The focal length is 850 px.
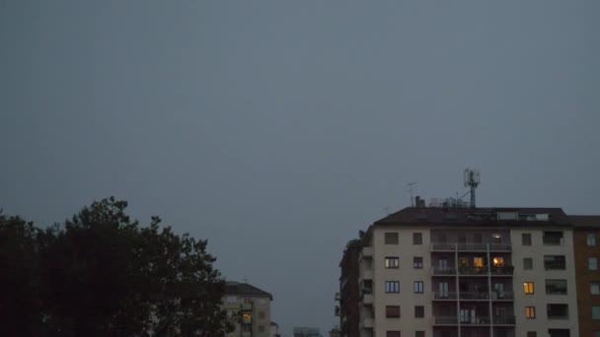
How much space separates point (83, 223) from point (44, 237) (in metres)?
3.18

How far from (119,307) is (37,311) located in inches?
350

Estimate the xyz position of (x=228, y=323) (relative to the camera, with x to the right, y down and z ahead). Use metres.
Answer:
(-6.57, 14.26, 78.06)

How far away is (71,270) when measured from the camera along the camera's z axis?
6244cm

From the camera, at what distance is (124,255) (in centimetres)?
6675

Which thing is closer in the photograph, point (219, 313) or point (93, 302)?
point (93, 302)

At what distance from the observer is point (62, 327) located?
62.1 meters

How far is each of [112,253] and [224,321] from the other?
1622 cm

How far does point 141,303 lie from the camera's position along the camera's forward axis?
75.1 meters

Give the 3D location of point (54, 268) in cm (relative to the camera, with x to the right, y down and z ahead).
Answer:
(-1852, 757, 6425)

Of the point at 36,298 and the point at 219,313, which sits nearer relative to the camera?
the point at 36,298

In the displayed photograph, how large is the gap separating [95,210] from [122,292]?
30.2ft

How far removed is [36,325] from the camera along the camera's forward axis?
59.1m

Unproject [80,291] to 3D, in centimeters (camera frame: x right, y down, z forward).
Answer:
(-1660, 929, 6431)

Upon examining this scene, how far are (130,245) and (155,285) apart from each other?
5995 mm

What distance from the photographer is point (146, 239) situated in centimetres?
7800

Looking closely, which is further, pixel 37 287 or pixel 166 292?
pixel 166 292

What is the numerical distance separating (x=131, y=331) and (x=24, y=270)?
17.1 m

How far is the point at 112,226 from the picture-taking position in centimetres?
6775

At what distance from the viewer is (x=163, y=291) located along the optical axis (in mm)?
76375

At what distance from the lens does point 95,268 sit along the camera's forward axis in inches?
2516
